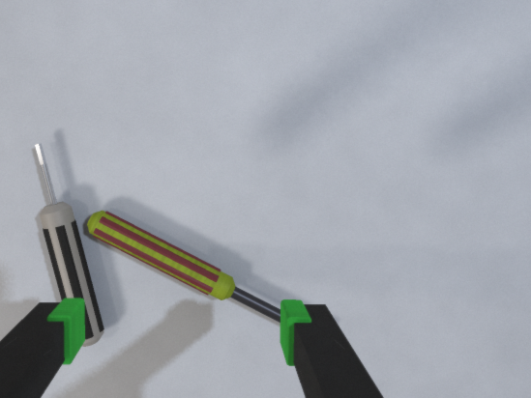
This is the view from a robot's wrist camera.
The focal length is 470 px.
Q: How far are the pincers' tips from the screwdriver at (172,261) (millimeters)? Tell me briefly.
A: Looks like 70 millimeters.
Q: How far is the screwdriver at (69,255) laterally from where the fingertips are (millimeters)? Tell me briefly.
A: 58 millimeters left to line up with the screwdriver at (69,255).
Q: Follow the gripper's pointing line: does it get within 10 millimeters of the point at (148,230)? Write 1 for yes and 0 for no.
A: 0
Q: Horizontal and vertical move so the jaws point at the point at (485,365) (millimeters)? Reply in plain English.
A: 149 millimeters right and 58 millimeters down to line up with the point at (485,365).
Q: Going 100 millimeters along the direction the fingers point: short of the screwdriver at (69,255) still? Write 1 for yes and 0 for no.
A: 0
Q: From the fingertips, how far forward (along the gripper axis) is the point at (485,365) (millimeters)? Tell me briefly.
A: 79 millimeters from the fingertips.
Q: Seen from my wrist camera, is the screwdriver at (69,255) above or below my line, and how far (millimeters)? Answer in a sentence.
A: That's 4 millimeters up, gripper frame.
